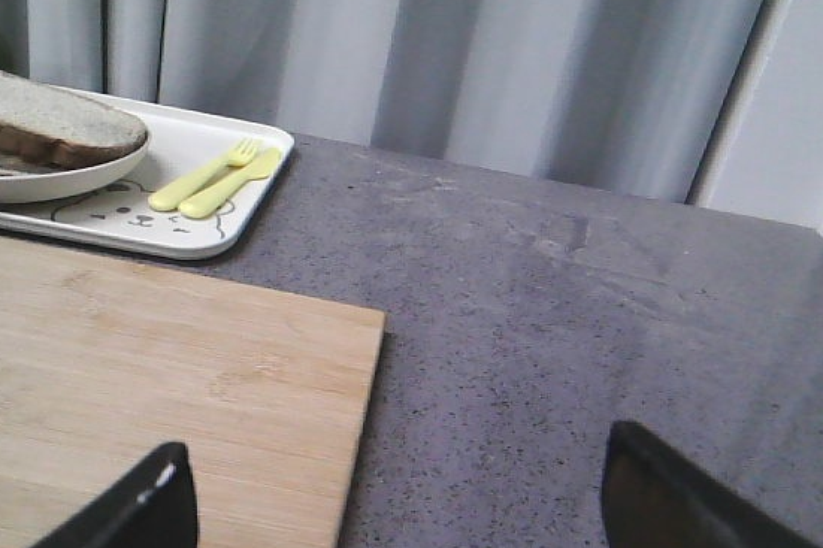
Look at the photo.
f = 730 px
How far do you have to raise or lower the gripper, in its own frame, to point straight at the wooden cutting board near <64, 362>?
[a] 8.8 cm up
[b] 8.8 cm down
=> [b] 8.8 cm down
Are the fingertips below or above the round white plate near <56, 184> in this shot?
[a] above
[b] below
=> [b] below
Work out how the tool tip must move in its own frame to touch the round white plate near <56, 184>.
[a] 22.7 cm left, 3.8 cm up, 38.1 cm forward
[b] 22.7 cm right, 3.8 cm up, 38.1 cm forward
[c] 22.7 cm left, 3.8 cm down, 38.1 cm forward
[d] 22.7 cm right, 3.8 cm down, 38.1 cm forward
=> [c] 22.7 cm left, 3.8 cm down, 38.1 cm forward
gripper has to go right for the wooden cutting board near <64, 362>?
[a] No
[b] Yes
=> [a] No
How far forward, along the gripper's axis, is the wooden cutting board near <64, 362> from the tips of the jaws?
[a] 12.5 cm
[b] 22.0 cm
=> [b] 22.0 cm
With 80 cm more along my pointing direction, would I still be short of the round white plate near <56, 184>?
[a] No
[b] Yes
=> [a] No
